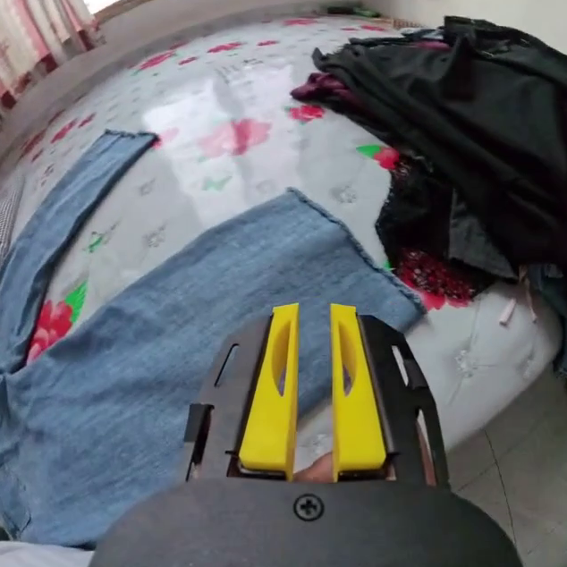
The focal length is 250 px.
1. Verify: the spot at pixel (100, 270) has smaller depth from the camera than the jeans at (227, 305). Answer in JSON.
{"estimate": false}
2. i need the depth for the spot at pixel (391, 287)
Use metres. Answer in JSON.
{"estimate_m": 0.297}
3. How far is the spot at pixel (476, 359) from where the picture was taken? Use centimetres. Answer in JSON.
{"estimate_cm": 24.5}
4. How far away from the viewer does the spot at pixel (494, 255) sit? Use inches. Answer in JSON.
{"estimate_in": 10.8}
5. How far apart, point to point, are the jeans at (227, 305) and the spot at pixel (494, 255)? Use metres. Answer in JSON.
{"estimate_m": 0.371}
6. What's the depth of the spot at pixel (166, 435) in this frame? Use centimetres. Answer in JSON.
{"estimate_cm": 24.6}
